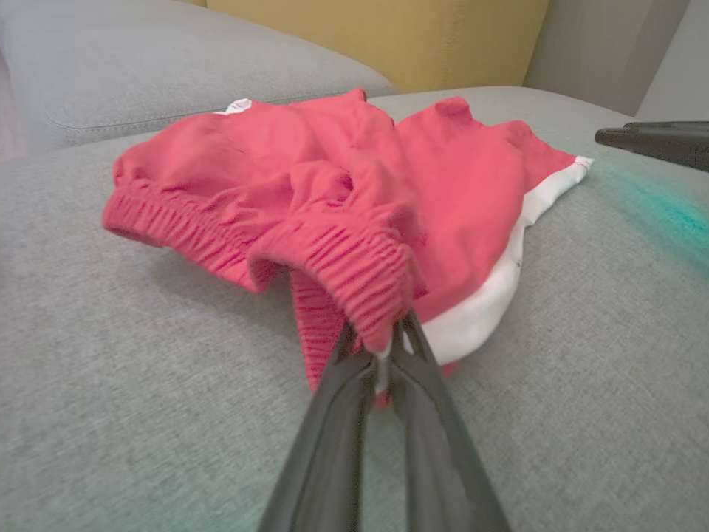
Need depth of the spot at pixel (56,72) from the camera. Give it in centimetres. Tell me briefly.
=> The range from the camera to the spot at pixel (56,72) is 53.0cm.
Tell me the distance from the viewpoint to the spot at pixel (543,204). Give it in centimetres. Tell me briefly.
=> Along the camera's viewing axis, the spot at pixel (543,204) is 24.2cm out.
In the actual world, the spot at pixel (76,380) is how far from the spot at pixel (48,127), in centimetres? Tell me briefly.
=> The distance from the spot at pixel (76,380) to the spot at pixel (48,127) is 46.8cm.
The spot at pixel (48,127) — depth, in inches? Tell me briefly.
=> The z-distance from the camera to the spot at pixel (48,127) is 17.7in.
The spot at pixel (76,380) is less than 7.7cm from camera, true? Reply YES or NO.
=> NO.
